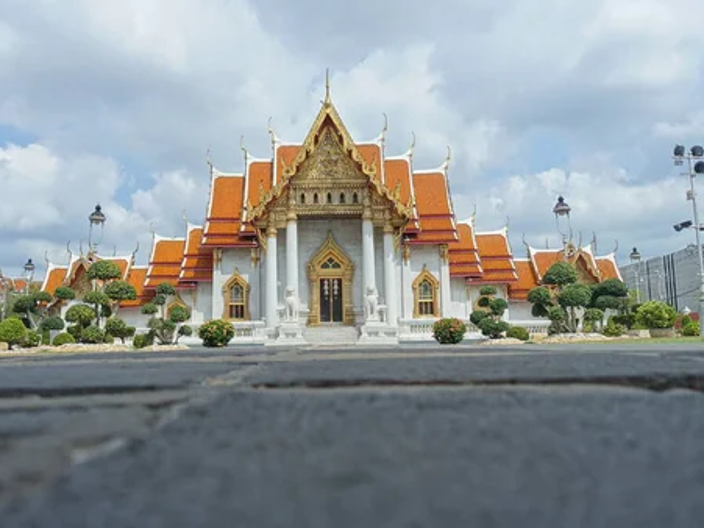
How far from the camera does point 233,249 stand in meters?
22.4

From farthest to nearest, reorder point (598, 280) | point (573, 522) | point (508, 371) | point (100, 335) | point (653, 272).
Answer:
point (653, 272) > point (598, 280) > point (100, 335) > point (508, 371) > point (573, 522)

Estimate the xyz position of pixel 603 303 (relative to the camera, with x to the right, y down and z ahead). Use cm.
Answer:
(784, 124, 2024)

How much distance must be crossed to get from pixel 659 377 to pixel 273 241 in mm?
18595

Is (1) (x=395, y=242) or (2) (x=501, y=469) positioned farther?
(1) (x=395, y=242)

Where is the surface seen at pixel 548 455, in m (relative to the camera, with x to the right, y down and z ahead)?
(0.21, 0.20, 0.68)

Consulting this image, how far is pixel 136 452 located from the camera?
2.19 ft

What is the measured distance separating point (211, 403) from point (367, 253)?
18385 millimetres

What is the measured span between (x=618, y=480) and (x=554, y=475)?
0.06m

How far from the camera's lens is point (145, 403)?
1.08 metres

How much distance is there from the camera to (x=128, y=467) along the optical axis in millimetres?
604

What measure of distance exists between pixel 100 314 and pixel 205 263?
4.36 meters

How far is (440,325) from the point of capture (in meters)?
15.9

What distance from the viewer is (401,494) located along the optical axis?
55 centimetres

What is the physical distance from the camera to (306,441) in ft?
2.43

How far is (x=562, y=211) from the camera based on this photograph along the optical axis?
2528 cm

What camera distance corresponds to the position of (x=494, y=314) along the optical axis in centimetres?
2024

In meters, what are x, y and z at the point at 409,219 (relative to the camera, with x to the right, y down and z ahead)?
(1.77, -1.37, 19.75)

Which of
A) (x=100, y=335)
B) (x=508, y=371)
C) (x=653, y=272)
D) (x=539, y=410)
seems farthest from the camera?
(x=653, y=272)

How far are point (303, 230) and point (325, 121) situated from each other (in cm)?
359

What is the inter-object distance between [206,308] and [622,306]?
14.1 metres

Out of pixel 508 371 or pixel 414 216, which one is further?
pixel 414 216
